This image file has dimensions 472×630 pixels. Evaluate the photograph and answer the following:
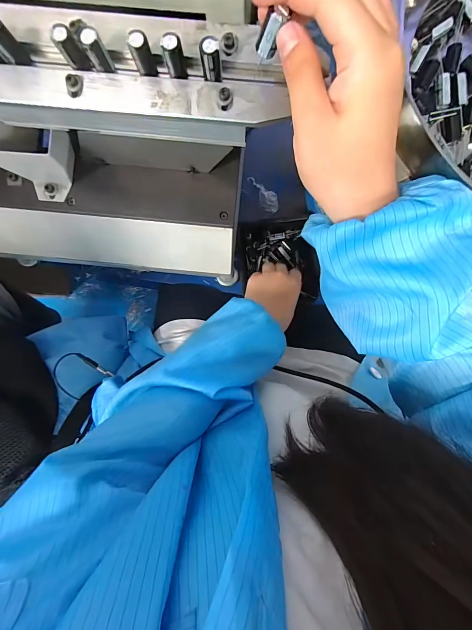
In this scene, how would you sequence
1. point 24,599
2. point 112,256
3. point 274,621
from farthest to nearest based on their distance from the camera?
point 112,256, point 24,599, point 274,621

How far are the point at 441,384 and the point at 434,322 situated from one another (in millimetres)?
67

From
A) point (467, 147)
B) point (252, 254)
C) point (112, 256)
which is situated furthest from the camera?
point (252, 254)

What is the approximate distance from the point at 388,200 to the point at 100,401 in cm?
35.4

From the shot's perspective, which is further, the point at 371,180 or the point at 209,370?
the point at 209,370

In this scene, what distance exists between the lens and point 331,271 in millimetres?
199

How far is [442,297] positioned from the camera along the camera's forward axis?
179mm

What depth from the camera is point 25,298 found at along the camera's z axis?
0.61 m

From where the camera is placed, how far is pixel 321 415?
0.943 feet

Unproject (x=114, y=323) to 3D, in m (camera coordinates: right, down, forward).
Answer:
(-0.197, 0.013, 0.501)

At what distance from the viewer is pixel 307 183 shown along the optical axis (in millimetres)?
193

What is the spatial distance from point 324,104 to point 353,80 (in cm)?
1.7

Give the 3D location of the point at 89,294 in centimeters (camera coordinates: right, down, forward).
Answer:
(-45.5, -6.4, 95.9)

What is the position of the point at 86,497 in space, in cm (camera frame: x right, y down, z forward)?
(-9.8, 11.9, 20.2)

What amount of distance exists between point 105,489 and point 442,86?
0.42 m

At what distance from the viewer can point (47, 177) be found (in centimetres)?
32.8

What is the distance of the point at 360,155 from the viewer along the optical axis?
0.17m

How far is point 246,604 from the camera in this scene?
4.89 inches

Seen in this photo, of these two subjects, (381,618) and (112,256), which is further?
(112,256)

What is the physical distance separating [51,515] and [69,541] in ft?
0.08

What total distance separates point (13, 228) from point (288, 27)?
14.20 inches

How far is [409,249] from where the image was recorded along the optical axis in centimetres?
19.0

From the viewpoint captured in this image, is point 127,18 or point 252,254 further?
point 252,254
